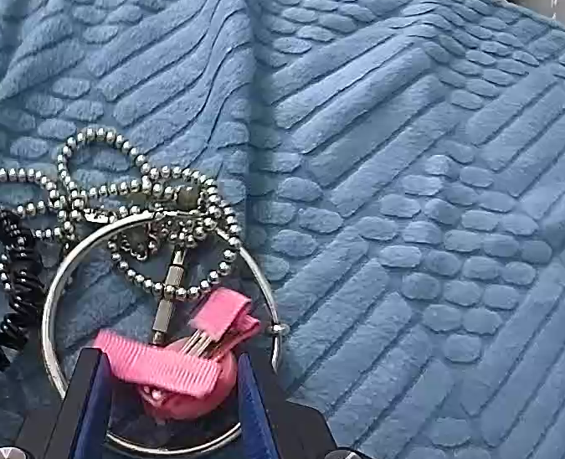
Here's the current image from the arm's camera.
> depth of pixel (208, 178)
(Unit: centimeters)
That's 14 centimeters.
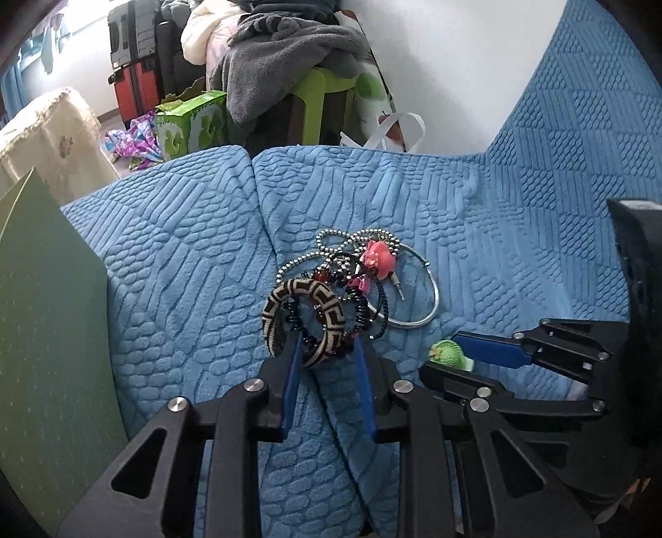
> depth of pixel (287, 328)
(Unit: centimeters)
That's 14 centimeters.
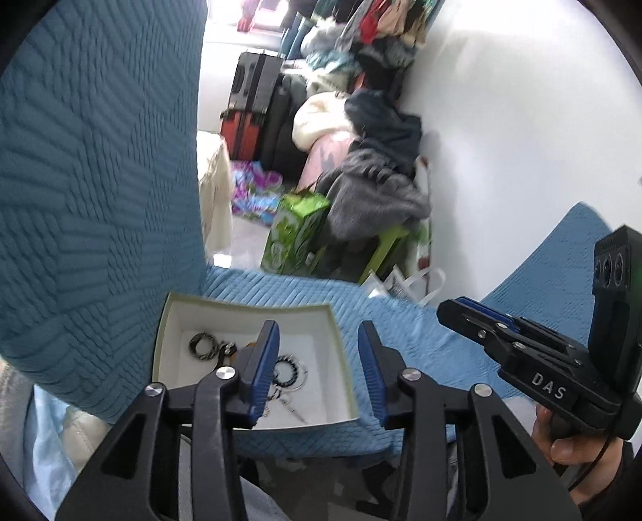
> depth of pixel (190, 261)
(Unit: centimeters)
That's 36 centimeters.
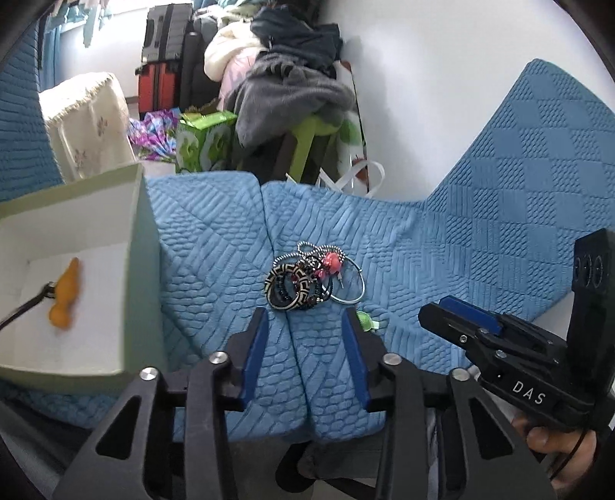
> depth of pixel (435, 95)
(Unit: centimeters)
That's 46 centimeters.
